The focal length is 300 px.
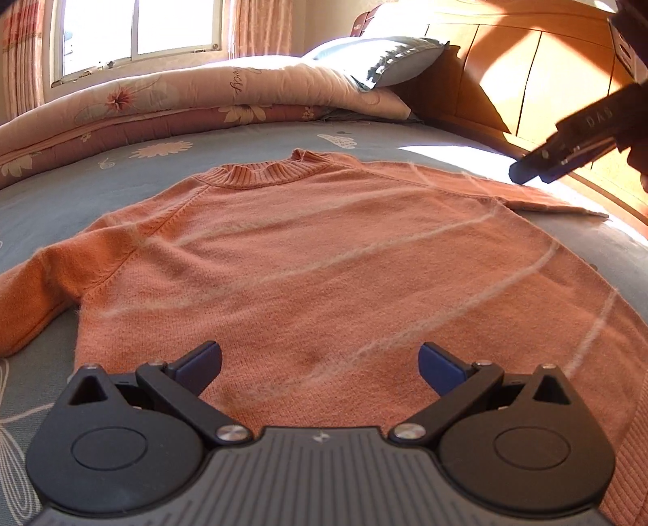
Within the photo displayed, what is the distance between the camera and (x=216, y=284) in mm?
207

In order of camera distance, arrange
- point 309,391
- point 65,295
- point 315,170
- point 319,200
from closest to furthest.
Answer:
1. point 309,391
2. point 65,295
3. point 319,200
4. point 315,170

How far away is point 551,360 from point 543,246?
174 mm

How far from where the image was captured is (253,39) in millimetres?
1664

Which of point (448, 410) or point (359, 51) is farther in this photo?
point (359, 51)

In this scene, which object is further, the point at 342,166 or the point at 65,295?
the point at 342,166

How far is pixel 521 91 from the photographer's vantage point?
612mm

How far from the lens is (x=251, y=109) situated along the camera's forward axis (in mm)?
761

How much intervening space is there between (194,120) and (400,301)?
774 millimetres

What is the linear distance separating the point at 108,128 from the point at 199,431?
87.0cm

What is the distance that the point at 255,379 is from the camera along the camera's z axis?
0.489 feet

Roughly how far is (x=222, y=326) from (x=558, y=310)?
263mm

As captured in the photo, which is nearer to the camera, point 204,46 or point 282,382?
point 282,382

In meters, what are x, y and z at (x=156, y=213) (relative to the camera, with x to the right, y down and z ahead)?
(-0.184, -0.068, 0.297)

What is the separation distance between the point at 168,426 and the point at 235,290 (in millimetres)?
150

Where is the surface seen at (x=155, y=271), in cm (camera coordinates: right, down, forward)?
(-13.3, -0.2, 21.8)

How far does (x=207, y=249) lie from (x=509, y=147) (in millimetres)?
860

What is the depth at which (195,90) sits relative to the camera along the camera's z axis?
64.1cm

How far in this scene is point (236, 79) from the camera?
2.197 ft

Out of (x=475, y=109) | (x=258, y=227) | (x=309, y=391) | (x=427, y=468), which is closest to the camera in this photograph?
(x=427, y=468)

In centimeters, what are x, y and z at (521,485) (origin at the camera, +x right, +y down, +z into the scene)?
(3.7, 3.9, 3.6)

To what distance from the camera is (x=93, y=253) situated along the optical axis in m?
0.199

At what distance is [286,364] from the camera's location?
0.519 feet
